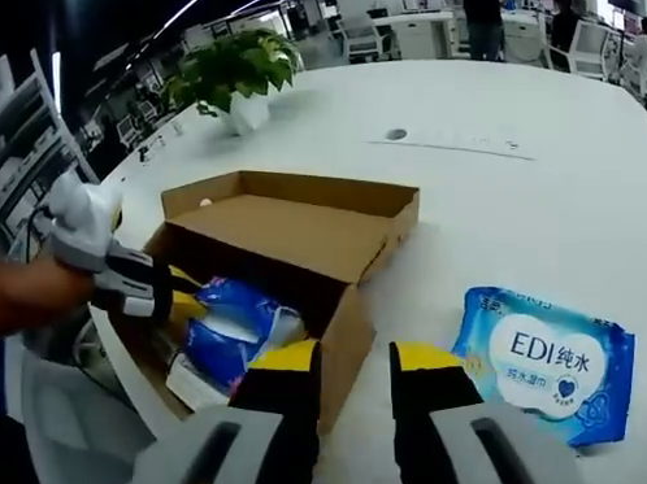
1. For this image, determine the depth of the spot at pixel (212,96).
~21.4 inches
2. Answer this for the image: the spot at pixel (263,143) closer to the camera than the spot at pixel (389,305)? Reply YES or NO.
NO
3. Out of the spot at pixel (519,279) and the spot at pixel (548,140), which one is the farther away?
The spot at pixel (548,140)
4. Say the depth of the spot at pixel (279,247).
~9.7 inches
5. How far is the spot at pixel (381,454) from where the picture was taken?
~6.6 inches
